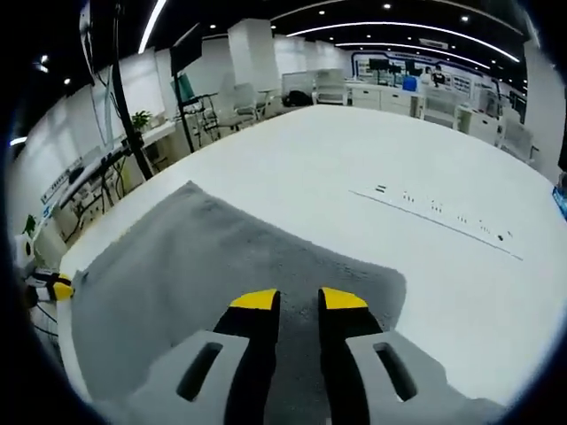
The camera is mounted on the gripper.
A straight line from the bare bench seen at (337, 150) to point (395, 217) would be 20.1 centimetres long.
The image puts the bare bench seen at (337, 150) at a depth of 35.2 centimetres.
A string stretched from the grey towel seen at (177, 274) to point (185, 299) would measure 3.5 centimetres.
The grey towel seen at (177, 274) sits 16.5 centimetres from the camera.
Between point (173, 336) and point (410, 231), the one that lies farther from the camera is point (410, 231).
The depth of point (156, 81) minus the depth of point (185, 299) comes out to 251.8 centimetres.
